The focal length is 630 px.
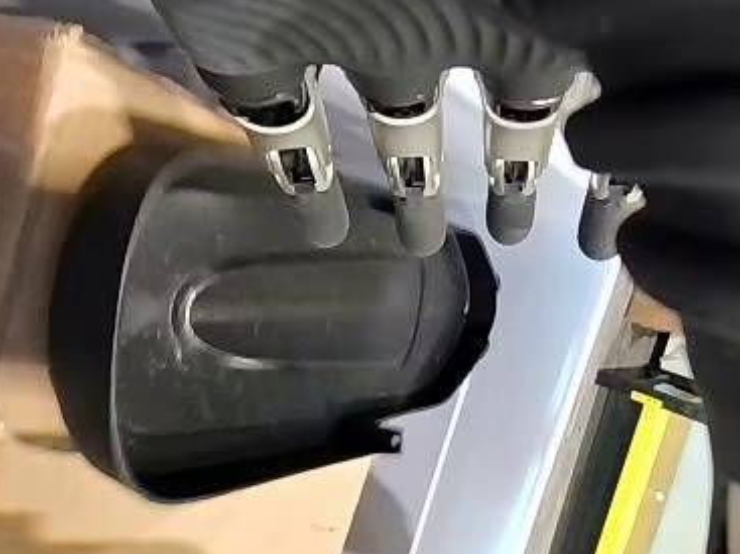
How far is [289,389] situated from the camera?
0.33 meters

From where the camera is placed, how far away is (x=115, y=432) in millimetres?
229

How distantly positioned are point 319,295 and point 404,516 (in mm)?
207

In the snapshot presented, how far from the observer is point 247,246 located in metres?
0.30

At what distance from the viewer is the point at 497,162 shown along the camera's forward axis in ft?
0.53

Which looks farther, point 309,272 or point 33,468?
point 309,272

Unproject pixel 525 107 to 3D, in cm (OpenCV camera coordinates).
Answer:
(3.4, -3.6, 14.0)

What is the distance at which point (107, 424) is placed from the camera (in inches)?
9.00

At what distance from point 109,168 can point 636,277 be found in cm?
22.2

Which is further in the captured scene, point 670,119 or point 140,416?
point 140,416

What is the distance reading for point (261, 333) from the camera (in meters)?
0.32

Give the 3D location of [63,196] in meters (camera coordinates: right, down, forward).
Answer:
(-0.105, -0.026, 0.243)

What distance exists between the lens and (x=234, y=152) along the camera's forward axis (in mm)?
283

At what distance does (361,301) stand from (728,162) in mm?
310

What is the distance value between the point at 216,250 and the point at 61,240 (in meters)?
0.06

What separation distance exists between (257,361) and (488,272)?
173mm

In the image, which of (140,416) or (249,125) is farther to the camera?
(140,416)

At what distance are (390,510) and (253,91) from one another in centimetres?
38.4

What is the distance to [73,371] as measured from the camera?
23.4cm

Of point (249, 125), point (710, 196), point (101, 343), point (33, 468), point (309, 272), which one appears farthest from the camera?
point (309, 272)

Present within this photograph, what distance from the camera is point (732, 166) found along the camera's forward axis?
0.162 feet

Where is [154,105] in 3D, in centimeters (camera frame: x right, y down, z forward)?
(-7.7, -6.1, 25.8)

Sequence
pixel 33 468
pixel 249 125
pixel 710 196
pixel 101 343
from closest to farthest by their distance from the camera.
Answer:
pixel 710 196 < pixel 249 125 < pixel 101 343 < pixel 33 468
